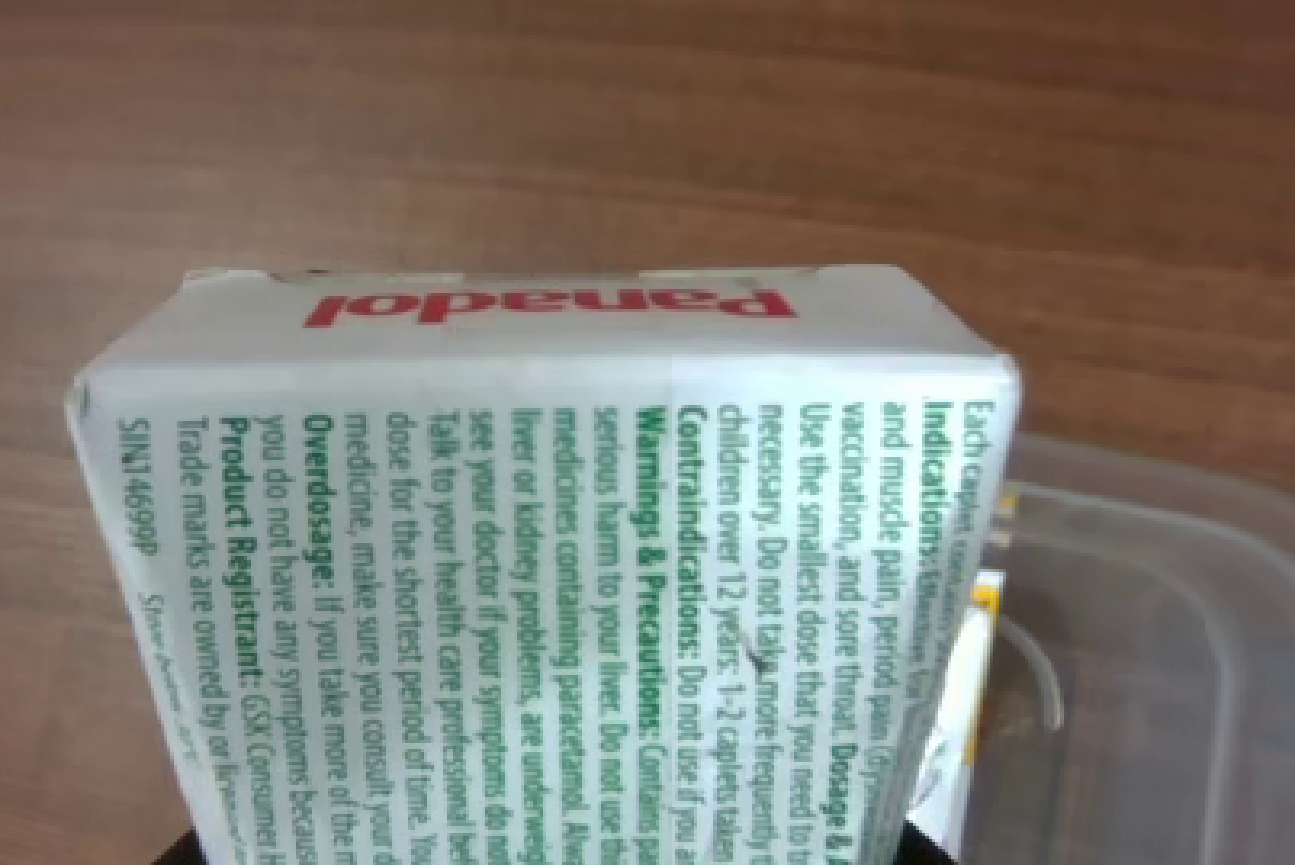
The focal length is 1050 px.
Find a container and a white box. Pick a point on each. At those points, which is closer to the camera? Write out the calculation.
Container: at (1171, 818), depth ≈ 22.2 cm
White box: at (541, 525), depth ≈ 5.5 cm
Compare the depths: 5.5 < 22.2
Closer: white box
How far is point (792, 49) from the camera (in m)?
0.278
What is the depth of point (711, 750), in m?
0.060
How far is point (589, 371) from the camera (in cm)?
5.3
